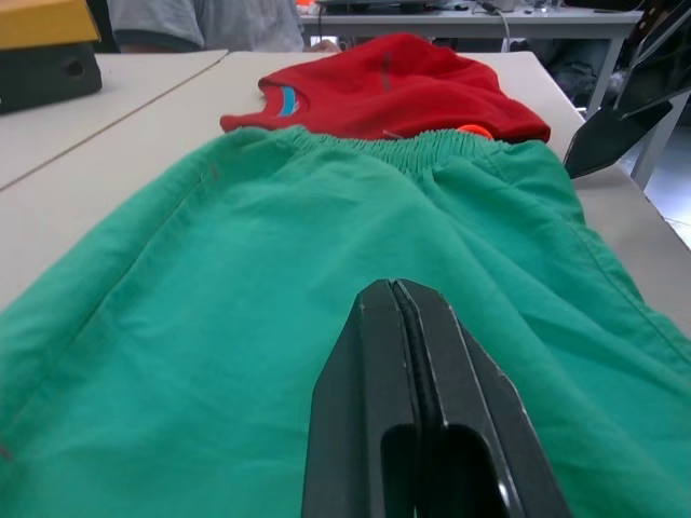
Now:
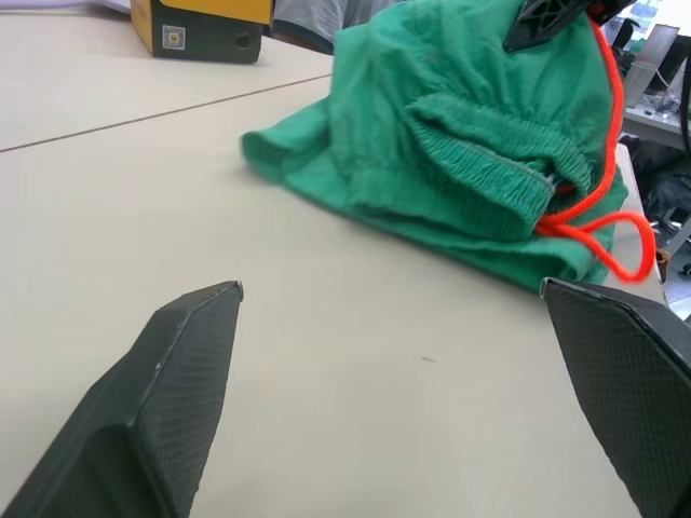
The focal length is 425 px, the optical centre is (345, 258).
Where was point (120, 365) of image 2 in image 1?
on the gripper
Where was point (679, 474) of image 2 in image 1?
on the gripper
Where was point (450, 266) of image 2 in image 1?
hidden
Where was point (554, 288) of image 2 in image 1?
on the gripper
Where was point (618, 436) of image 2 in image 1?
on the gripper
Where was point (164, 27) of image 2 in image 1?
out of view
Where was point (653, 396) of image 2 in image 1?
on the gripper
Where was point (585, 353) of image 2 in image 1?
on the gripper
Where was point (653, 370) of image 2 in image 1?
on the gripper
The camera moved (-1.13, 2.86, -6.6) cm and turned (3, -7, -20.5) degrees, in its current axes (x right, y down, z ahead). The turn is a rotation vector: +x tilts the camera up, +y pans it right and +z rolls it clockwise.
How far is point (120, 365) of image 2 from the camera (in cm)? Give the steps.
Same point in image 1: it moves with the camera, so can't triangulate
Depth ≈ 6.2 cm
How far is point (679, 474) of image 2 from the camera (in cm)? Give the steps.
Same point in image 1: it moves with the camera, so can't triangulate
Depth ≈ 5.9 cm
